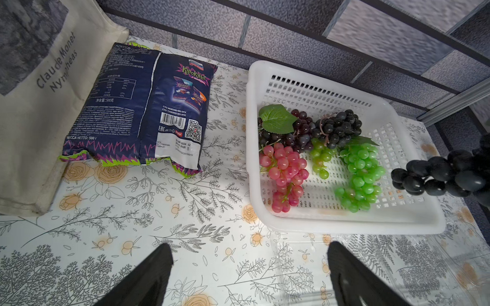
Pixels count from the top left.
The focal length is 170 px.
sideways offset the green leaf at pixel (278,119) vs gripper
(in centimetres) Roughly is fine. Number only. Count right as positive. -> 6
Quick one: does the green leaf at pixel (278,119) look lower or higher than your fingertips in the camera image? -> higher
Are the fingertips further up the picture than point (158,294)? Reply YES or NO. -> YES
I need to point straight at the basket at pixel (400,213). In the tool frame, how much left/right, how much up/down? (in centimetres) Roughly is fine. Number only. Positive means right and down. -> (30, 16)
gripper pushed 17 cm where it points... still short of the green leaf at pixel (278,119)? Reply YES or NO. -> YES
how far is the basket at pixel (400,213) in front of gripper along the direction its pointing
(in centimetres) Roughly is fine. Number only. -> 18
